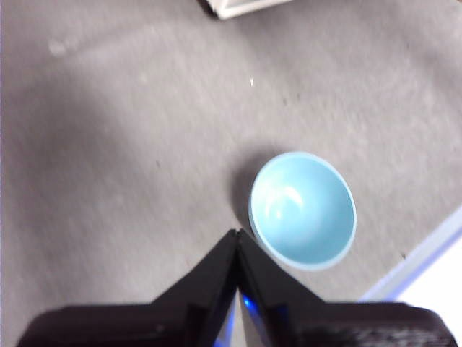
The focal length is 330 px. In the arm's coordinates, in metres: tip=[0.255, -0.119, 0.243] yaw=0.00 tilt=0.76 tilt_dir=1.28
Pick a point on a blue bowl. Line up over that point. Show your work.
Blue bowl: at (302, 211)
Going straight down, the gripper lands at: (177, 283)
Offset right in the image ≈ 0.141 m
Offset up in the image ≈ 0.081 m
Image right, in the arm's axes = (cos(yaw), sin(yaw)) = (cos(0.00), sin(0.00)) = (1.000, 0.000)
Image up, in the arm's axes = (-sin(yaw), cos(yaw)) = (0.000, 1.000)
Move = offset right × image right + offset up × image up = 0.141 × (1.000, 0.000) + 0.081 × (0.000, 1.000) = (0.141, 0.081) m
Target = tip + move = (0.255, -0.119) + (0.141, 0.081) = (0.396, -0.038) m
Length of the move = √(0.141² + 0.081²) = 0.163 m
Lined up before moving (within 0.02 m)? 0.163 ≥ 0.02, so no
